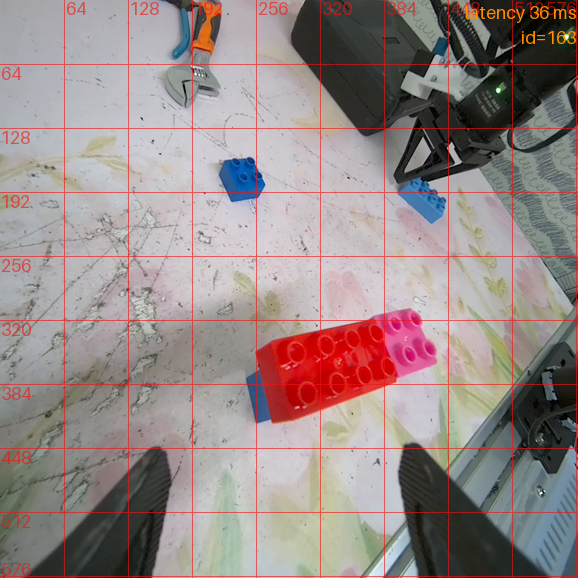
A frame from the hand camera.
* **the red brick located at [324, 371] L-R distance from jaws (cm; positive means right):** 1.8
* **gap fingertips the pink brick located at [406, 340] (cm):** 10.5
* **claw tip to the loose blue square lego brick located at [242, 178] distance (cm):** 25.2
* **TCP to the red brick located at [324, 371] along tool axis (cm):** 5.1
